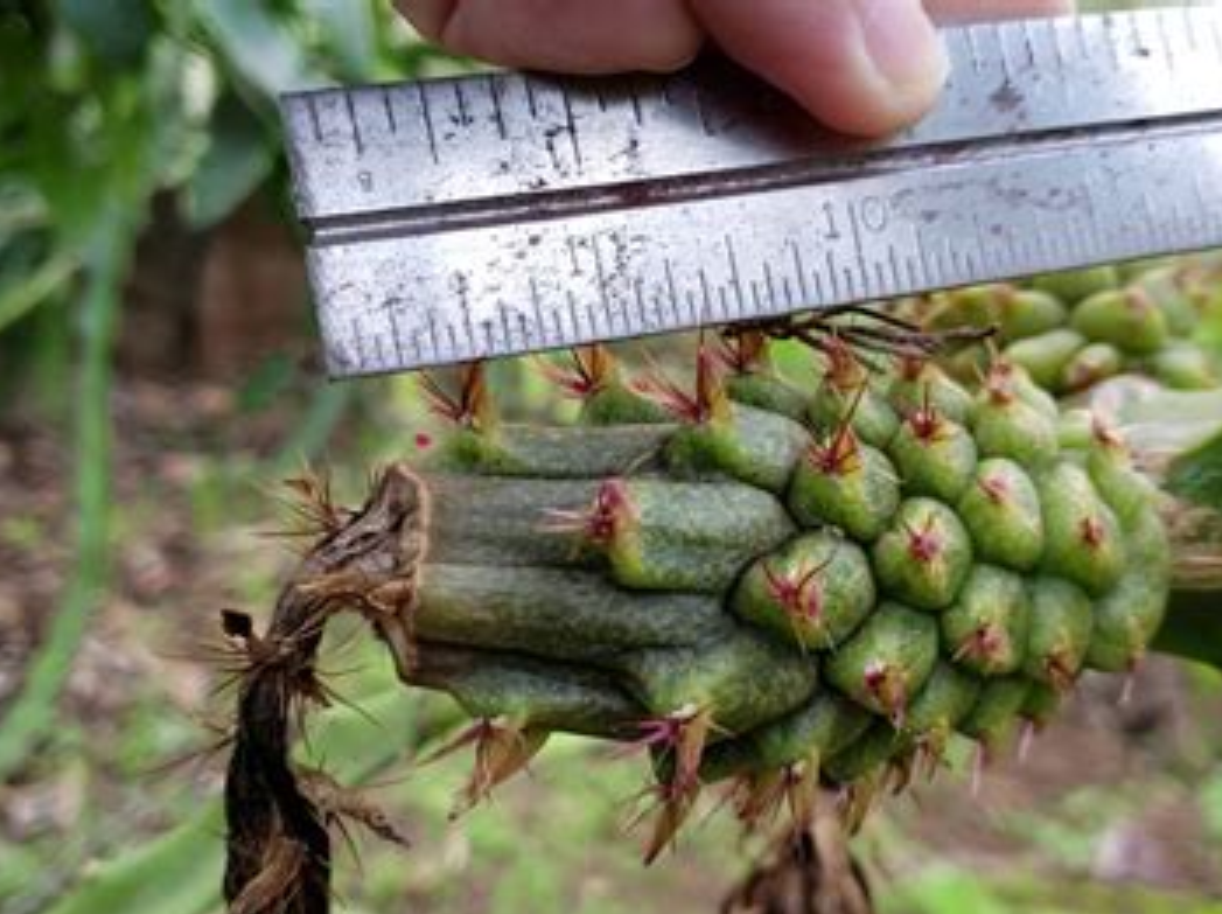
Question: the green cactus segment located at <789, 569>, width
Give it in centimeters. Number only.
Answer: 4.5

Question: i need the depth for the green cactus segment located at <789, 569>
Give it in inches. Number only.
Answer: 10.6

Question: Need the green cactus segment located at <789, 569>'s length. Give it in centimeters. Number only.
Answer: 7.0

